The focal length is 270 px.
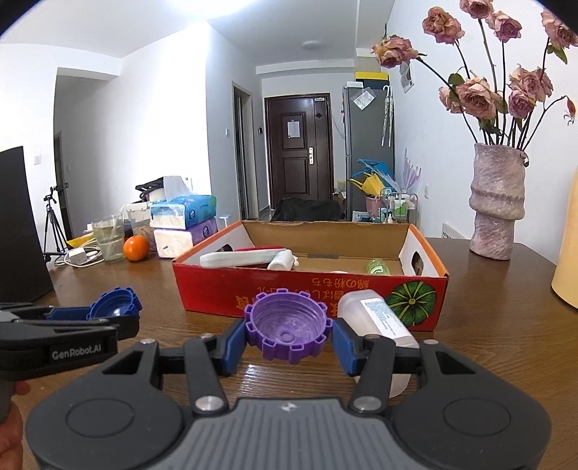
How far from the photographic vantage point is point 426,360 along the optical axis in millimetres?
74

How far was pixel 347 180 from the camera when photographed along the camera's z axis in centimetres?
302.3

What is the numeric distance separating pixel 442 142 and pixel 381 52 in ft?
4.341

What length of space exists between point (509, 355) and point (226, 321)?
34.4cm

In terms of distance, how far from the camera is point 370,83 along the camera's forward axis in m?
2.548

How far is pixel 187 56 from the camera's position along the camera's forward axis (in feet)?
7.294

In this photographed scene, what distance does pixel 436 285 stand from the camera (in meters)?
0.253

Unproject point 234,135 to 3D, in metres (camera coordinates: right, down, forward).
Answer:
(-0.753, -1.701, 3.323)

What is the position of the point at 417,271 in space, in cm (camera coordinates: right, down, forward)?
(18.3, 1.5, 35.6)

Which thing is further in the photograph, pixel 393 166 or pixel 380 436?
pixel 393 166

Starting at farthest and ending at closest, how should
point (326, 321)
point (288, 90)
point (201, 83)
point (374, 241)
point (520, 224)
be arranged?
point (288, 90), point (201, 83), point (520, 224), point (374, 241), point (326, 321)

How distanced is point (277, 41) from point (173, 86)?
5.492 ft

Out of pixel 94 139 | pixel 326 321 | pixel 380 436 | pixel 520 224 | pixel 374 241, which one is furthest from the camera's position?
pixel 94 139

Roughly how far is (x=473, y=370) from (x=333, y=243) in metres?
0.445

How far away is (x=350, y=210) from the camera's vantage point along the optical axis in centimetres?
312.4

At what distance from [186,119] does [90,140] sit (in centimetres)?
172.3

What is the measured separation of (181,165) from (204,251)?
2.771 metres

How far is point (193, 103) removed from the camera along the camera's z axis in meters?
2.431

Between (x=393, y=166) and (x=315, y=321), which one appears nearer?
(x=315, y=321)

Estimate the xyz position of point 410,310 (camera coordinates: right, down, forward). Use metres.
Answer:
(0.131, 0.054, 0.271)

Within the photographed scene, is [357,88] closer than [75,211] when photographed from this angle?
Yes

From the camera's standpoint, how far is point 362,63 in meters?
2.902

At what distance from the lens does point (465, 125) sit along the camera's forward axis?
977 millimetres
